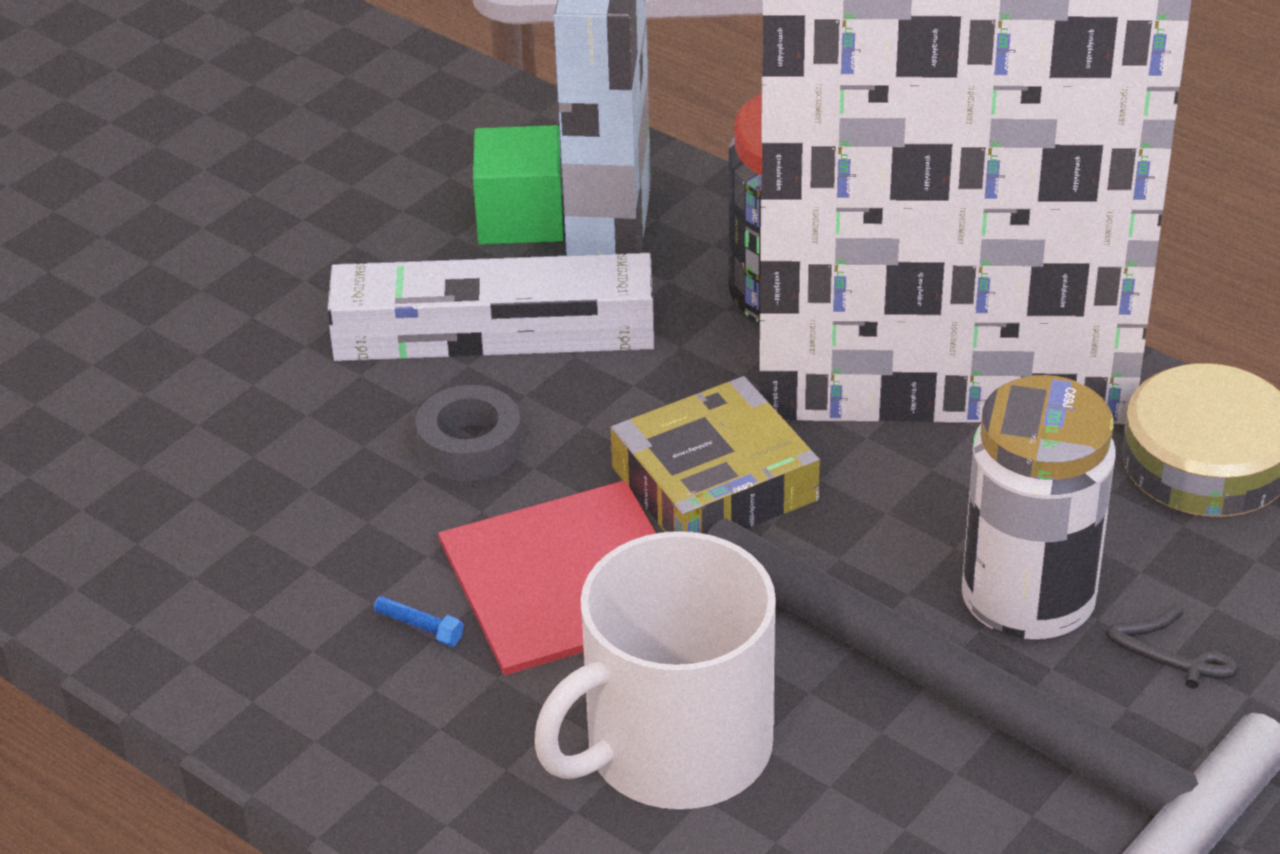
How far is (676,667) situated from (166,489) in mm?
350

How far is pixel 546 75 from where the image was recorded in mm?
3125

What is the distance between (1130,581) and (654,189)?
1.316 ft

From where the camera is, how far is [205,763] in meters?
1.195

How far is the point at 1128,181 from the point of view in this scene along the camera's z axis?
4.109 ft

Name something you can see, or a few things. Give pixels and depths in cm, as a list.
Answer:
- tile (540,570): 127.7 cm
- bolt (422,620): 124.9 cm

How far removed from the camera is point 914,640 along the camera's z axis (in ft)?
3.965

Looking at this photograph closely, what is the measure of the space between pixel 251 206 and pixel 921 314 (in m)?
0.426

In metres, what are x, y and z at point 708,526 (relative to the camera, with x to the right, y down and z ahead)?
(0.034, 0.049, 1.287)

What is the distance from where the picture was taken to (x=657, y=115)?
3.057 metres

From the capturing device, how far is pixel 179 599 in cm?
127.5

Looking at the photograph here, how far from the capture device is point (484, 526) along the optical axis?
51.25 inches

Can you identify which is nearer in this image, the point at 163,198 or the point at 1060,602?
the point at 1060,602

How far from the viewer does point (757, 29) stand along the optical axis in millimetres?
3189

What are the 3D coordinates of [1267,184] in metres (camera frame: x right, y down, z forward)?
(0.704, -0.272, 2.927)

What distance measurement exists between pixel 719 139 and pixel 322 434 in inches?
67.20

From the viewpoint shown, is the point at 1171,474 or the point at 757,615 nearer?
the point at 757,615
